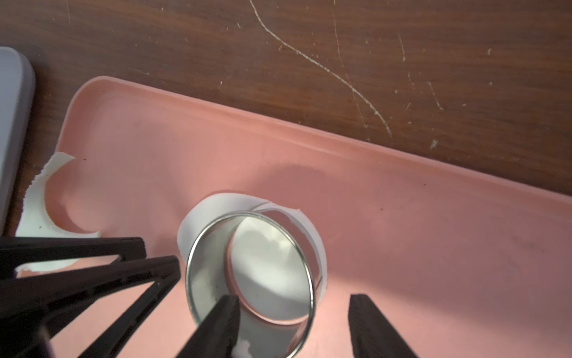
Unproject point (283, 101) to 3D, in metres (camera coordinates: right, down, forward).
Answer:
(-0.002, -0.052, 0.168)

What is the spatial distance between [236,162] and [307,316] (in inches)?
4.10

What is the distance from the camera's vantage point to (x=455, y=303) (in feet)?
0.426

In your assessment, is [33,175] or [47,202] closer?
[47,202]

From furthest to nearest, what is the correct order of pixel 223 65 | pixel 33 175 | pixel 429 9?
pixel 33 175 > pixel 223 65 > pixel 429 9

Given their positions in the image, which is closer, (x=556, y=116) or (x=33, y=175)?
(x=556, y=116)

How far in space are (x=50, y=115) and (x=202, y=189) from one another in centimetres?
18.4

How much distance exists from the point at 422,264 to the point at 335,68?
0.128 metres

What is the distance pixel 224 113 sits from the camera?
0.572ft

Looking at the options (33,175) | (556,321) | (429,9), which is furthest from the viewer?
(33,175)

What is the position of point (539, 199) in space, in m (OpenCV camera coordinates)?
(0.134, 0.010, 0.126)

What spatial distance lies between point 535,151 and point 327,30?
0.142 meters

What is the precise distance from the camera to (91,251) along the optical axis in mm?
141

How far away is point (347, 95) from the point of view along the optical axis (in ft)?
0.520

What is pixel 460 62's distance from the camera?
0.145 metres

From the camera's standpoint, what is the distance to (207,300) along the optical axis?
0.134 metres

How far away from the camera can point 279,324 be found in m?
0.145

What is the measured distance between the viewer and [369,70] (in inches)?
6.19

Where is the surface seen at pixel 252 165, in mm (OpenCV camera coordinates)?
(-23, -9, 166)

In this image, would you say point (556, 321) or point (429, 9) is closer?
point (556, 321)

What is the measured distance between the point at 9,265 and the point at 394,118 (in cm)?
22.3

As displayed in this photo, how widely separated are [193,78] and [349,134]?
0.431 ft

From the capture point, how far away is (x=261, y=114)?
0.170m
